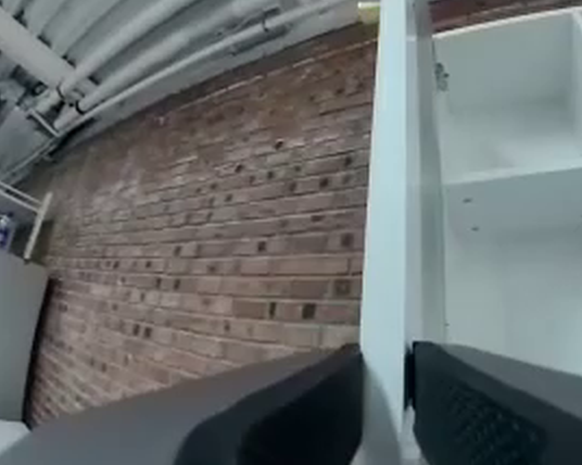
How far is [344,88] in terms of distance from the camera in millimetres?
1047

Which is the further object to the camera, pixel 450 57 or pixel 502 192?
pixel 450 57

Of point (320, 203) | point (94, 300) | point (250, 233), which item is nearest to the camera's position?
point (320, 203)

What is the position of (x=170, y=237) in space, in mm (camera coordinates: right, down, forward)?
(-464, 26, 1297)

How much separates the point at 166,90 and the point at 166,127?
333mm

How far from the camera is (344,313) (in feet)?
2.54

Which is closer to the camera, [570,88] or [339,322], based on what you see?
[570,88]

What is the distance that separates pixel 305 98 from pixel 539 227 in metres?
0.92

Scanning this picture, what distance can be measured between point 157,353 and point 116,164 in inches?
50.29

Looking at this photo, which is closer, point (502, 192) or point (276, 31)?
point (502, 192)

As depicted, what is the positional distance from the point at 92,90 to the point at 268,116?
1.52m

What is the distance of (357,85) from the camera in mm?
1015

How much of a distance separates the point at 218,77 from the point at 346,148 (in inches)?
40.77

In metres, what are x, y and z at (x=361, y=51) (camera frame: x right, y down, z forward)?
(0.236, -0.669, 1.076)

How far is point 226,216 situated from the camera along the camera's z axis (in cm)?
114.4

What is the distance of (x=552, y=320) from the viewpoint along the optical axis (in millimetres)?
438

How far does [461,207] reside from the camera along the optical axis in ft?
1.49

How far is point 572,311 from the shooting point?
42.0 cm

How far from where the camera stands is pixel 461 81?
1.827ft

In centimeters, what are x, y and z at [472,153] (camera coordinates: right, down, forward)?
(38.2, -16.5, 61.0)

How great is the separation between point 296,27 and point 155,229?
1.05 meters

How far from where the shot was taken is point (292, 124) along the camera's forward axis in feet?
3.70

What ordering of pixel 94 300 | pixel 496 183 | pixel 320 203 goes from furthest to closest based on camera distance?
pixel 94 300, pixel 320 203, pixel 496 183
